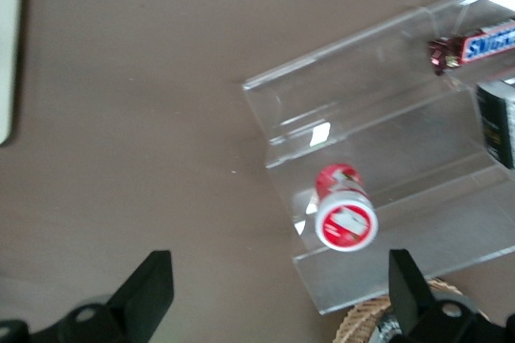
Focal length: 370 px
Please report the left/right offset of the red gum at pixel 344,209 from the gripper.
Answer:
Maybe 4.3 centimetres right.
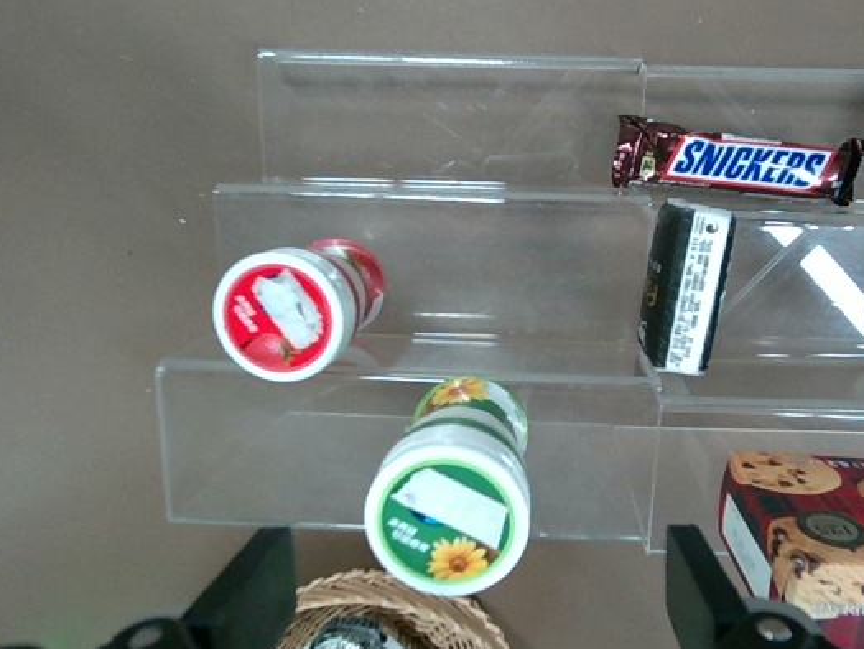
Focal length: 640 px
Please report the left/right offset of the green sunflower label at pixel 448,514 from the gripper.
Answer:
Maybe 1.5 centimetres left.
